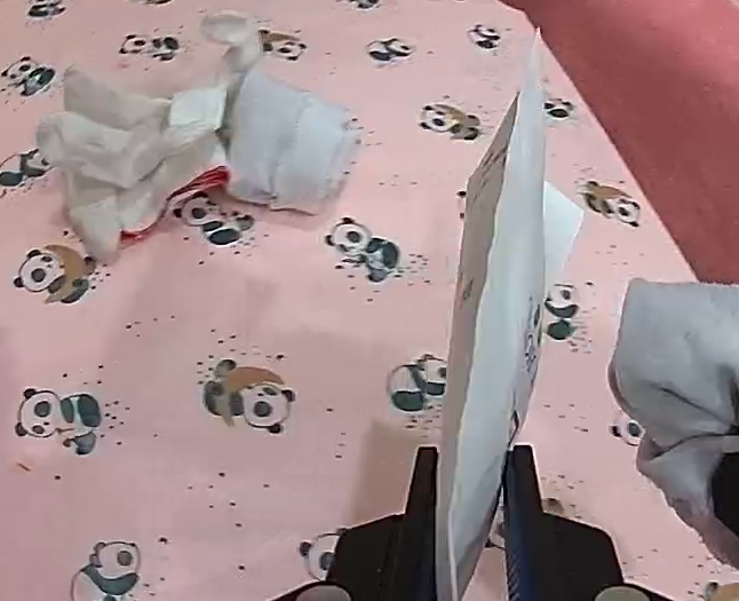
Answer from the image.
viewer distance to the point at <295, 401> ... 0.27 metres.
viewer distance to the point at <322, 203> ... 0.33 metres.
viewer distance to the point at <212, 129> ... 0.28 metres.
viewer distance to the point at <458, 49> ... 0.43 metres.
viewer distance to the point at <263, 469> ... 0.25 metres.
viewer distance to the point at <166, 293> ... 0.28 metres.
